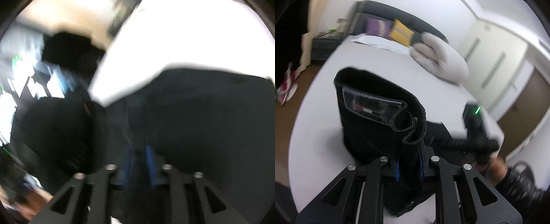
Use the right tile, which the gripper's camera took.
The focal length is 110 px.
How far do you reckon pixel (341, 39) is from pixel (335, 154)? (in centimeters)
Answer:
191.9 centimeters
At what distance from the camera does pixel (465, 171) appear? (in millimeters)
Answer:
61 millimeters
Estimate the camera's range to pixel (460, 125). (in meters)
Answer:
0.694 meters
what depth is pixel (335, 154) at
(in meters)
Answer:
0.244 meters
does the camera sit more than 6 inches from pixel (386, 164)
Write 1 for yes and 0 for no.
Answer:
0
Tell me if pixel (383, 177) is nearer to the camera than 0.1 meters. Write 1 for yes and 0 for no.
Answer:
1
